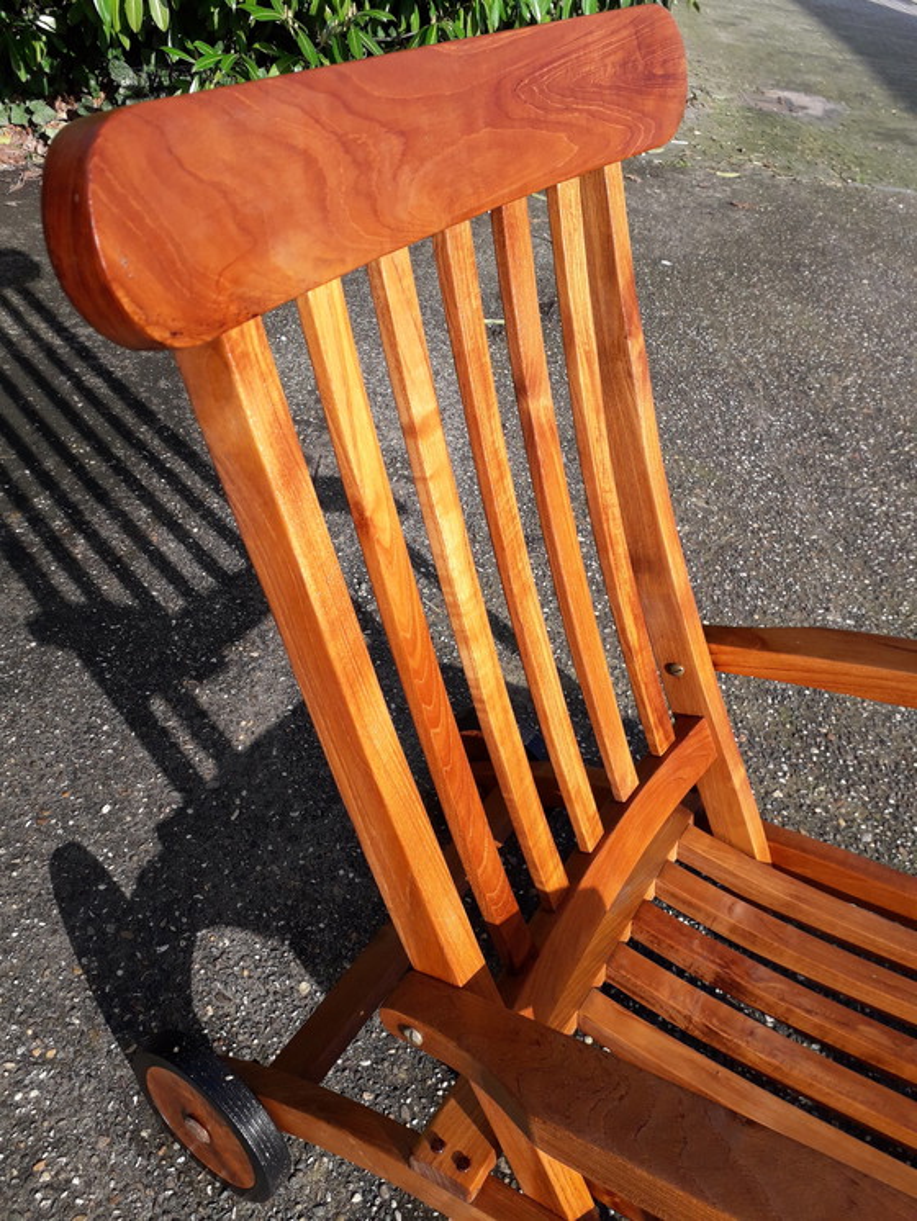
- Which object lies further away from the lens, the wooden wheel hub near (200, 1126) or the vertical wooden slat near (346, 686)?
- the wooden wheel hub
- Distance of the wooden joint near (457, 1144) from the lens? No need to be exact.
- 115 cm
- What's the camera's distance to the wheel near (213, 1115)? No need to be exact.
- 123 cm
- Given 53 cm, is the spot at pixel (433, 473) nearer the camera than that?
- no
